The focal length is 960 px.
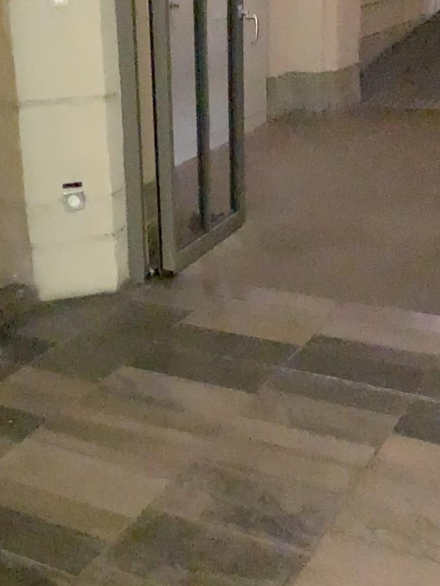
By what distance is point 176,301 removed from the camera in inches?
153

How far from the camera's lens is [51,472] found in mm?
2688

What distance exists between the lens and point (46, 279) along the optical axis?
3.85 m

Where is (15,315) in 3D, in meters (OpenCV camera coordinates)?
(-0.82, 0.09, 3.77)

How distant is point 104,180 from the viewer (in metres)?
3.86

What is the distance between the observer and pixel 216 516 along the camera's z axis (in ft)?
8.17

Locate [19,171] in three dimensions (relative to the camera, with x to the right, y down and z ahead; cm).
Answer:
(-79, -48, 370)

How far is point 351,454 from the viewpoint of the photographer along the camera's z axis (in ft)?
9.03

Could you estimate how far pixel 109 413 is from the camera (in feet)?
9.85

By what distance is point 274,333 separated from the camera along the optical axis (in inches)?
140

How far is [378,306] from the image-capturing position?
148 inches
